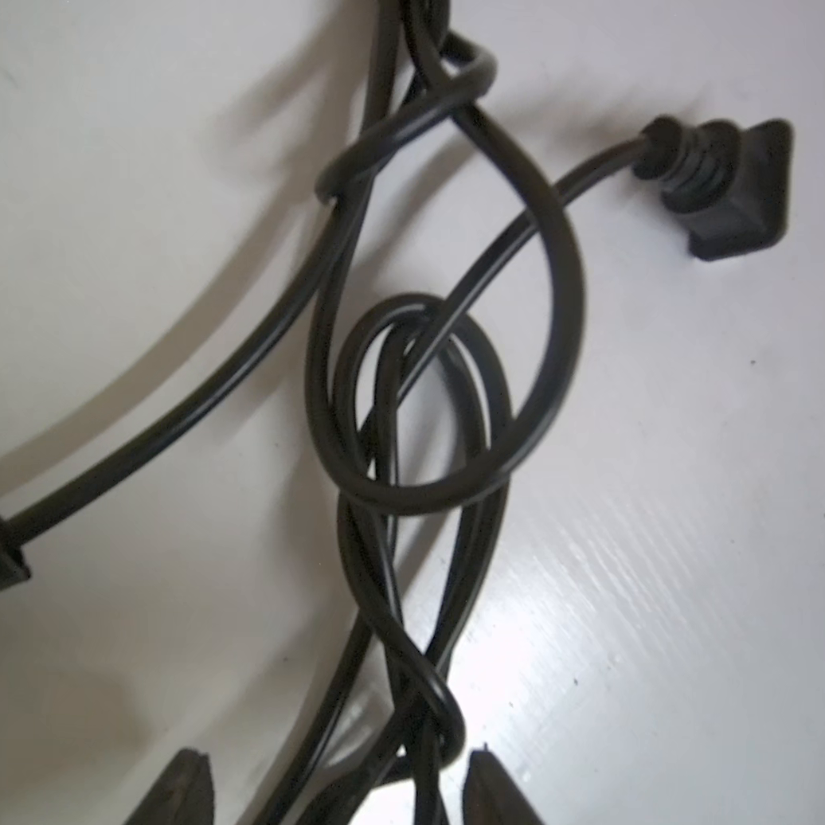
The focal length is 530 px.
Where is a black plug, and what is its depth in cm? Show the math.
Pixel: (718, 167)
Opposite edges: (662, 187), (788, 190)
Span in pixels = sqrt((788 - 662)^2 + (190 - 187)^2) = 126 px
Physical span: about 2.9 cm
Distance from the camera = focal length * physical span / span in pixels = 530 * 2.9 / 126 = 12.2 cm
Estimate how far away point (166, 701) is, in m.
0.108
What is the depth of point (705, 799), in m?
0.149
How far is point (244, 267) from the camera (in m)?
0.108
